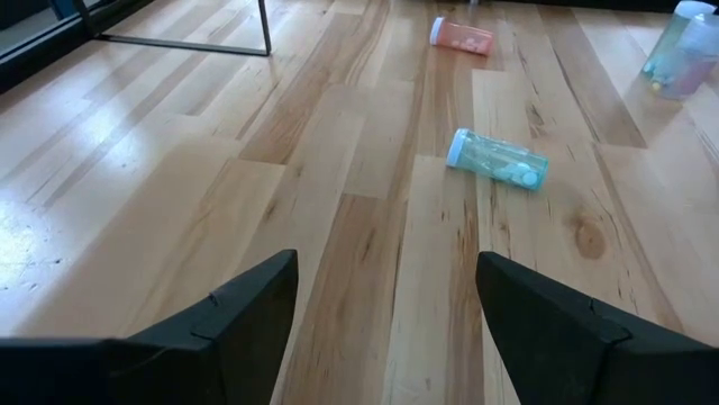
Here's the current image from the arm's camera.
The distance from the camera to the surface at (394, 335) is 0.18 m.
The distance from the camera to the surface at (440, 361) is 0.17 m.
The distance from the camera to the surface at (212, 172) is 0.25 m.
